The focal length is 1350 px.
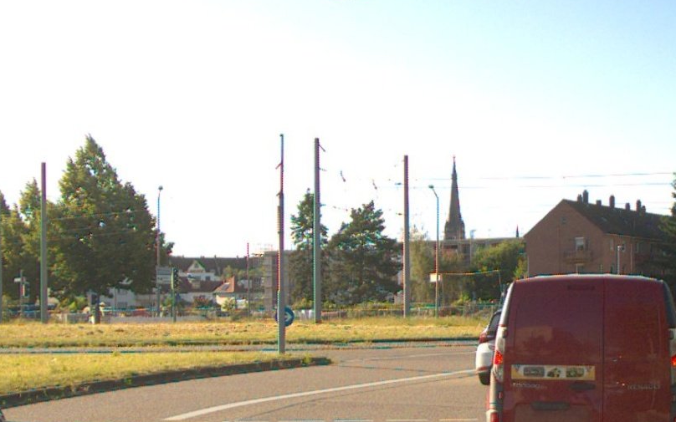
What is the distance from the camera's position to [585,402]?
10659 millimetres

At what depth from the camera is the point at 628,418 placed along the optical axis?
34.6ft

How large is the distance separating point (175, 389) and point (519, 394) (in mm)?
12599

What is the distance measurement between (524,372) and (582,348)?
512 mm

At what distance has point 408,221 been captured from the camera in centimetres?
7195

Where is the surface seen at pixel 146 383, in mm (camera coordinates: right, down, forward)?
(-3338, 2916, 24212)

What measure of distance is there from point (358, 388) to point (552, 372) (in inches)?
490

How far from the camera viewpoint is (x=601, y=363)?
1063 centimetres

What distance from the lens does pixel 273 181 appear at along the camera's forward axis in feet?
106

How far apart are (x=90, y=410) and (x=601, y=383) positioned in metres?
9.89

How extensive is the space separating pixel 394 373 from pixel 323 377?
1.85 m

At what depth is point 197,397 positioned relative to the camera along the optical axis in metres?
21.1

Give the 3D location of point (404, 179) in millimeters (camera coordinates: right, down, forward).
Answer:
(3524, -1601, 72139)

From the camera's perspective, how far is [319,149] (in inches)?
2547

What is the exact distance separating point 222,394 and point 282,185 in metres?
9.92

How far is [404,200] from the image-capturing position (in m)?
72.1

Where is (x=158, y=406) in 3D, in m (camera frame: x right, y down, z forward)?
(-2.51, 2.63, 19.35)

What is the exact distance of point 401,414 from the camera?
17.9 metres
